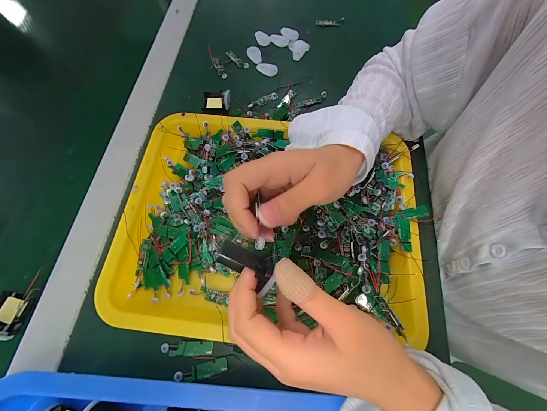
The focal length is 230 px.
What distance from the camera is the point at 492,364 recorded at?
0.725 feet

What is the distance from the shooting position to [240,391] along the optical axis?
0.202 metres

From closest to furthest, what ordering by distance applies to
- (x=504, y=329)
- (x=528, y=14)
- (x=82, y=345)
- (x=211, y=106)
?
1. (x=528, y=14)
2. (x=504, y=329)
3. (x=82, y=345)
4. (x=211, y=106)

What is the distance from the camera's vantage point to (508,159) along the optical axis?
0.194m

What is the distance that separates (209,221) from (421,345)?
24.6 cm

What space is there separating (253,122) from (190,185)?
4.63 inches

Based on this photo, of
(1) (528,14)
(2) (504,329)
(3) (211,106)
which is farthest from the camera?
(3) (211,106)

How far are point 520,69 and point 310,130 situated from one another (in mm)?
162

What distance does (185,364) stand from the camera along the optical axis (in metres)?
0.242

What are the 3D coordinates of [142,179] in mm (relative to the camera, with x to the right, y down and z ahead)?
(-161, -32, 285)

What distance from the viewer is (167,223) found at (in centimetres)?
27.9

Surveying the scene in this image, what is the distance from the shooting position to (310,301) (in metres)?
0.142

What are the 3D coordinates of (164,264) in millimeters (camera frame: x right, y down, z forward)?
(-124, 66, 265)

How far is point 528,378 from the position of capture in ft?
0.642

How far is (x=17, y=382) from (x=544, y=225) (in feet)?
1.459

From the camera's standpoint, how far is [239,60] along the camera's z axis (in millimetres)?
394

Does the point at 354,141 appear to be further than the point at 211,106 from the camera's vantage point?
No

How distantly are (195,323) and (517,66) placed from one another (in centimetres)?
34.2

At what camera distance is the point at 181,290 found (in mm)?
261

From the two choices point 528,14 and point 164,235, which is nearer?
point 528,14

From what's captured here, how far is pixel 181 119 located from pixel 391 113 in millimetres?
261

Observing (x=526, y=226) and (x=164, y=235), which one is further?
(x=164, y=235)

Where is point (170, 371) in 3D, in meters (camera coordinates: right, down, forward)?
(-0.105, 0.168, 0.238)
